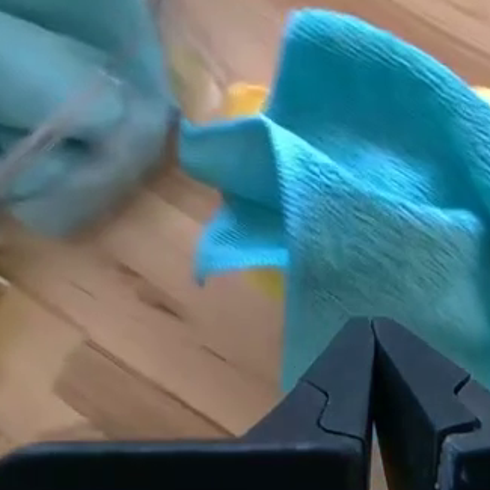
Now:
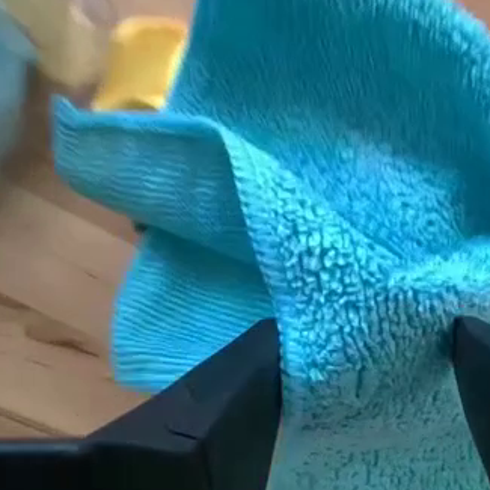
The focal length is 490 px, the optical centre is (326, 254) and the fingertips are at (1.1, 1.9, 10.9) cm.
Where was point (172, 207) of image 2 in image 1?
[240, 176]
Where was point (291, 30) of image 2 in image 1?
[331, 75]
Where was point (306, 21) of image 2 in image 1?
[339, 70]
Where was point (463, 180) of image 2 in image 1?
[439, 169]
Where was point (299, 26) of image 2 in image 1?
[335, 73]
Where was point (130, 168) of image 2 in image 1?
[218, 156]
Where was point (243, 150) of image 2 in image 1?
[279, 131]
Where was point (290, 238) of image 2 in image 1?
[303, 176]
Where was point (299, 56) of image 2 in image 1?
[334, 95]
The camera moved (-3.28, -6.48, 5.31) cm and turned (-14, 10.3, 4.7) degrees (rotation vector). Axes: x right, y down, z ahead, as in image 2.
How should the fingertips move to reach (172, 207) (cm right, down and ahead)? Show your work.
Match in image 1: (240, 176)
Lens distortion: small
Corrected for the turn = (240, 176) rotated by (14, -10.3, -4.7) degrees = (122, 50)
Parallax in y = 50 - 207 = -157 px
Pixels from centre = 50 - 254 = -204 px
Depth = (focal length * move down - pixels from centre * move ahead) / parallax = (490 * (-6.48) - (-204) * 5.31) / (-157) = (-3175.2 - (-1083.24)) / (-157) = -2091.96 / (-157) = 13.3 cm
Right of the camera = (x - centre x) * depth / focal length = (172 - 326) * 13.3 / 490 = -4.2 cm
Down from the camera = (y - centre y) * depth / focal length = (207 - 254) * 13.3 / 490 = -1.3 cm
From the fingertips = (right, down, depth) - fingertips = (-4.2, -1.3, 13.3) - (1.1, 1.9, 10.9) = (-5.3, -3.2, 2.4) cm
Between the fingers? no
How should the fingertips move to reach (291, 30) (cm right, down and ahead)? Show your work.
Match in image 1: (331, 75)
Lens distortion: small
Corrected for the turn = (331, 75) rotated by (14, -10.3, -4.7) degrees = (214, -78)
Parallax in y = -78 - 30 = -108 px
Pixels from centre = -78 - 254 = -332 px
Depth = (focal length * move down - pixels from centre * move ahead) / parallax = (490 * (-6.48) - (-332) * 5.31) / (-108) = (-3175.2 - (-1762.92)) / (-108) = -1412.28 / (-108) = 13.1 cm
Right of the camera = (x - centre x) * depth / focal length = (291 - 326) * 13.1 / 490 = -0.9 cm
Down from the camera = (y - centre y) * depth / focal length = (30 - 254) * 13.1 / 490 = -6.0 cm
From the fingertips = (right, down, depth) - fingertips = (-0.9, -6.0, 13.1) - (1.1, 1.9, 10.9) = (-2.0, -7.9, 2.2) cm
Between the fingers? no
